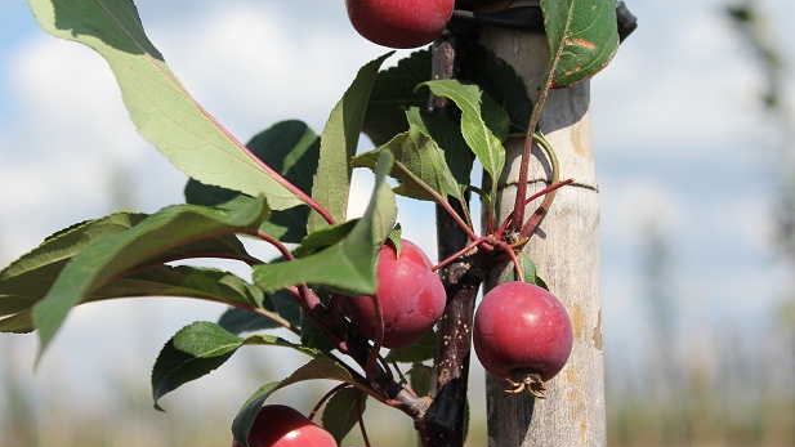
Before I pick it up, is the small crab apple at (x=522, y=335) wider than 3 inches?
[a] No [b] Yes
[a] No
